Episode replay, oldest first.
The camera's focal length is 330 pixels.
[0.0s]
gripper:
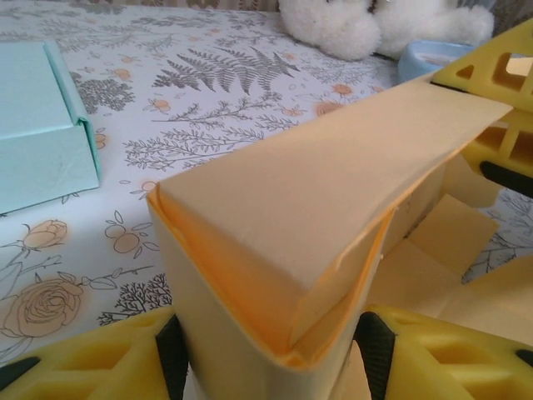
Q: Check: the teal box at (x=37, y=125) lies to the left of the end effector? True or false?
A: True.
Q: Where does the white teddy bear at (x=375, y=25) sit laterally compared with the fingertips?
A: Right by 11.7cm.
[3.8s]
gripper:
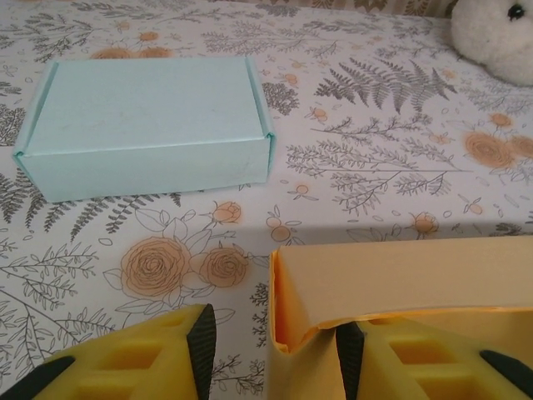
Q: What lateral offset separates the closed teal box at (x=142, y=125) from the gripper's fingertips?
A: Left by 8.3cm.
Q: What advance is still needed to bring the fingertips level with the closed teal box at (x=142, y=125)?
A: Approx. 13.5cm.
